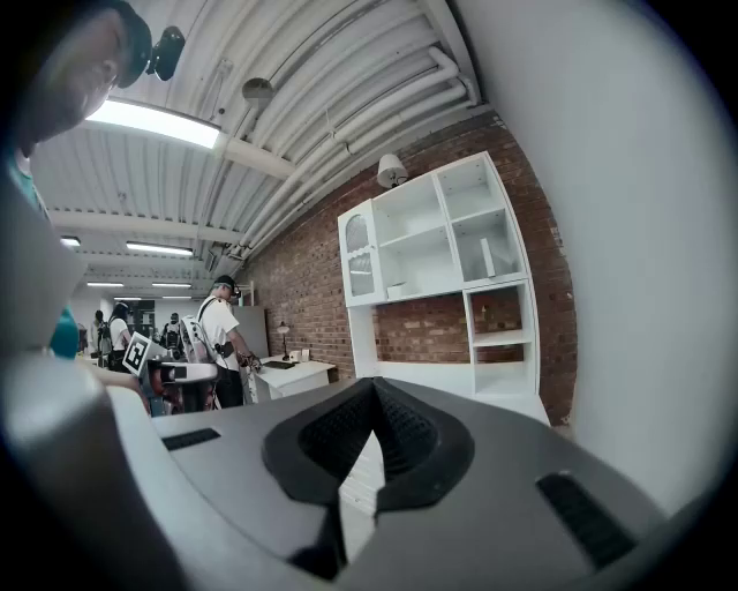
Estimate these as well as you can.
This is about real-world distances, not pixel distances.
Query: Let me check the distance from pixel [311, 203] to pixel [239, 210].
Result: 1.35 m
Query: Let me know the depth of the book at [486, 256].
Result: 0.64 m
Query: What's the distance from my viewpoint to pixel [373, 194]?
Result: 1.44 m
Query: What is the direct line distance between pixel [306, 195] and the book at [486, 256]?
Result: 1.91 m
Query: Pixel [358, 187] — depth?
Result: 1.54 m
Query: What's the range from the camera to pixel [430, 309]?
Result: 1.12 m
